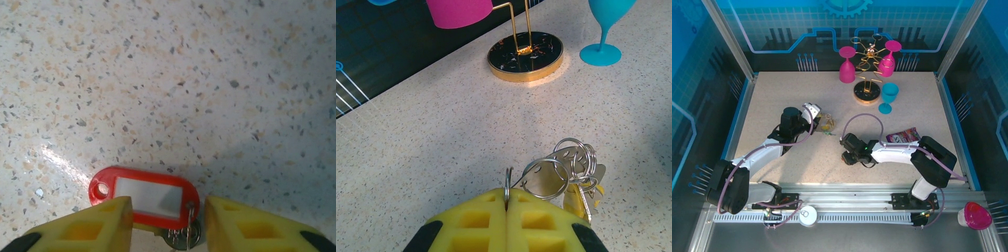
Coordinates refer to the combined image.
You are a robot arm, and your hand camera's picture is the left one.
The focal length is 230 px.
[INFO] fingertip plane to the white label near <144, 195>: 0.4 inches
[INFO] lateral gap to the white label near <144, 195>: left by 0.4 inches
